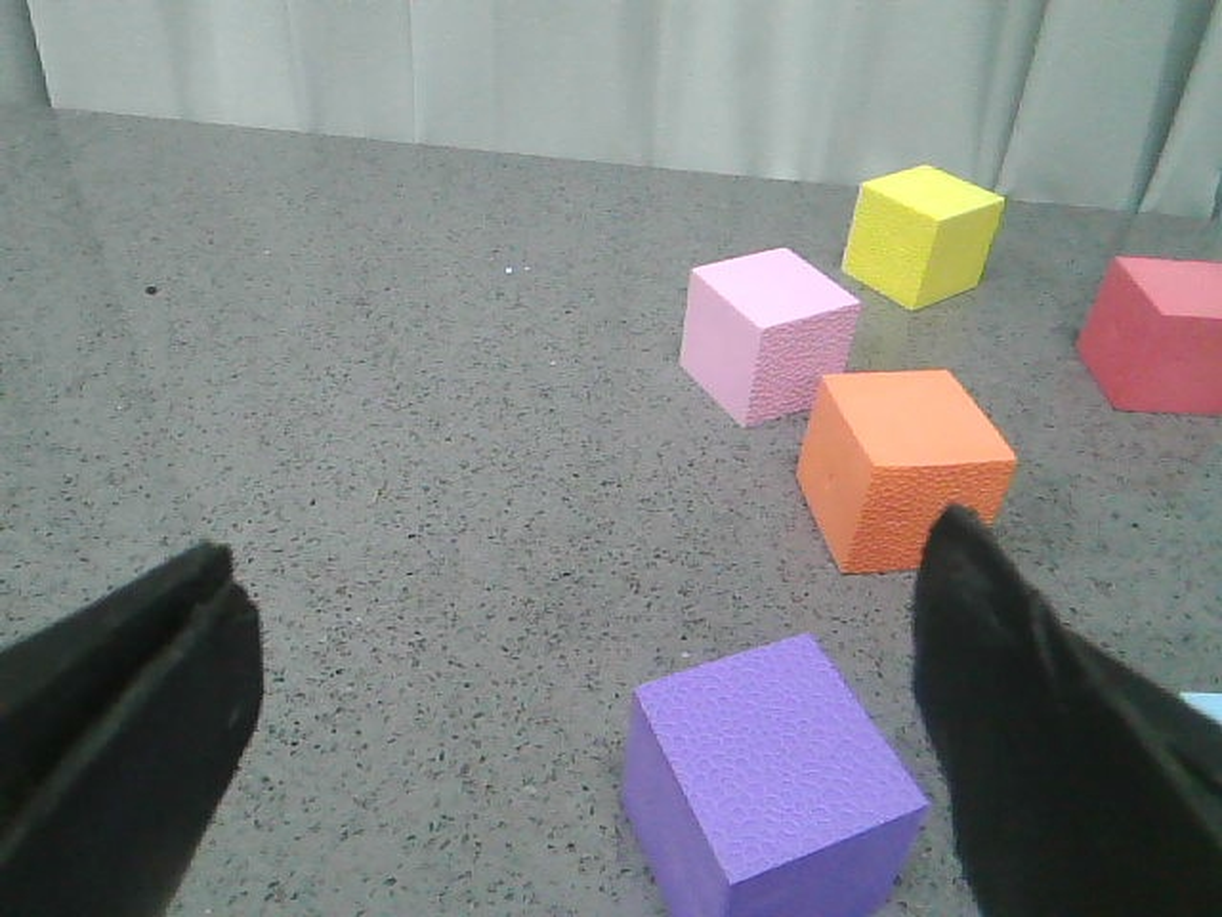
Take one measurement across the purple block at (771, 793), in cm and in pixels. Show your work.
True size ≈ 8.3 cm
Opposite edges: (638, 838), (893, 753)
Apparent size = √((893 − 638)² + (838 − 753)²) = 269 px
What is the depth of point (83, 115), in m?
0.74
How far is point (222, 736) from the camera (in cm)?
8.9
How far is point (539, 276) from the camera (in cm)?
58.0
